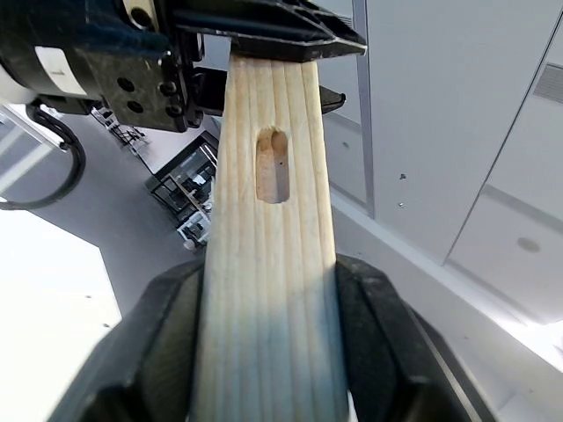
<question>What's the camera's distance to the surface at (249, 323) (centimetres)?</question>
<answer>7.6 centimeters</answer>
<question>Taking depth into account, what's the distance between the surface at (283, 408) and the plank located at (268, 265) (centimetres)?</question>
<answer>3.8 centimeters</answer>
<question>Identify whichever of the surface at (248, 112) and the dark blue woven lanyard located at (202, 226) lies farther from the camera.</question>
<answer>not in frame</answer>
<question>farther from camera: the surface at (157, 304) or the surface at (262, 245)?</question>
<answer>the surface at (262, 245)</answer>
